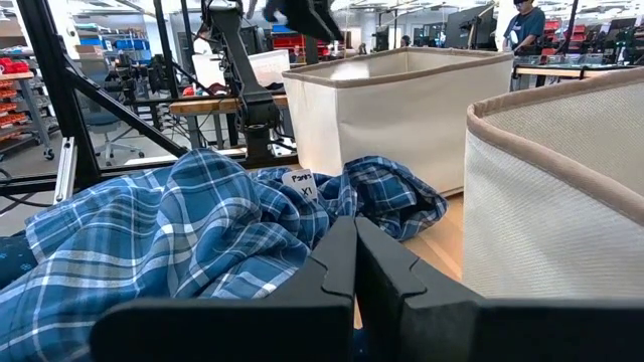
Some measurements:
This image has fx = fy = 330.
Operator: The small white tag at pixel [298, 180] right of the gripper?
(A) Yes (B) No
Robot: B
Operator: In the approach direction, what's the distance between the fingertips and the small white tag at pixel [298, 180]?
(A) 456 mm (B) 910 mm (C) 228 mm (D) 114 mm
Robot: C
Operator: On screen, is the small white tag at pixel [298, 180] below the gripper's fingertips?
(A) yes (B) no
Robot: B
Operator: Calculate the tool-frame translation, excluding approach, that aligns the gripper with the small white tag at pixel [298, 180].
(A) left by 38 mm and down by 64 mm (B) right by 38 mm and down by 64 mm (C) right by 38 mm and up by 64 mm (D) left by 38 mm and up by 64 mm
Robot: A
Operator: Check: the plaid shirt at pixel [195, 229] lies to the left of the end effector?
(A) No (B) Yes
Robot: B
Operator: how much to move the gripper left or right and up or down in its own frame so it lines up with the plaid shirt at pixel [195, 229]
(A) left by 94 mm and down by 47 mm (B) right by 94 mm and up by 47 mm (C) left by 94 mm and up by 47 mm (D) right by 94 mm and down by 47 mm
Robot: A
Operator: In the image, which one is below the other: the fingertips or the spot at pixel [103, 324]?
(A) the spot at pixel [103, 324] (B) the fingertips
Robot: A
